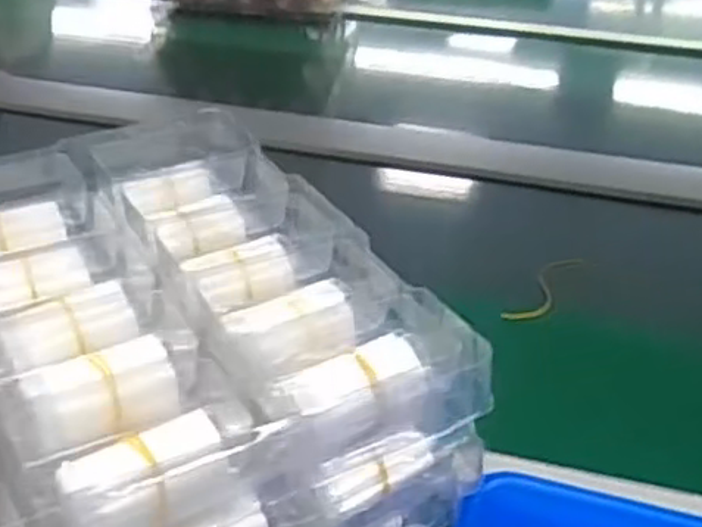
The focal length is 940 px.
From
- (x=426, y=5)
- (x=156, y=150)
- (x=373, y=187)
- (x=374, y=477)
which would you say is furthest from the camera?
(x=426, y=5)

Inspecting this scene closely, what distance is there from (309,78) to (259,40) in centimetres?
10.0

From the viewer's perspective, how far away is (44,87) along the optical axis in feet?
7.17

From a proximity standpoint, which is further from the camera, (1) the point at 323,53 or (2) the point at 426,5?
(2) the point at 426,5

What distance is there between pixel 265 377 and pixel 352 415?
52 millimetres

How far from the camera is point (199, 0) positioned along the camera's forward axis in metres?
1.45

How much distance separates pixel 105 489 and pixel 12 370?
100mm

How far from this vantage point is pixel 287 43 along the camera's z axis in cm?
146.4

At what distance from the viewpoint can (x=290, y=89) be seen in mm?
1499

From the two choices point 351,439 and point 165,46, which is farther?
point 165,46

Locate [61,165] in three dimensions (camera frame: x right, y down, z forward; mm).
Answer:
(-173, -58, 547)

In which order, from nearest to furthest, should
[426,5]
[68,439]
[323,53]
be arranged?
[68,439] < [323,53] < [426,5]

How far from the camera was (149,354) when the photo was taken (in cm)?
43.4

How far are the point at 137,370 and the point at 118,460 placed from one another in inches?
2.33

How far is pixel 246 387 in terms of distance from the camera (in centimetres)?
44.0

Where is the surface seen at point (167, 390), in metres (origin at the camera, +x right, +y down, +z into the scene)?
(-0.084, 0.058, 0.425)

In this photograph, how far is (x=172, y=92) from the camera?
1.54m

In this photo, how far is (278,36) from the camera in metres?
1.46

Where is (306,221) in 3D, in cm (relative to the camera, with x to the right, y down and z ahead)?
(-2.4, -2.3, 51.5)

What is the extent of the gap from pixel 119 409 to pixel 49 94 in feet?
6.34

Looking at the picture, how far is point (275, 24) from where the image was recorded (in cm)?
145.7

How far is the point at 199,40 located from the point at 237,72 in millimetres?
80

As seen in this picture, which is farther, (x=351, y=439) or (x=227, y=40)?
(x=227, y=40)
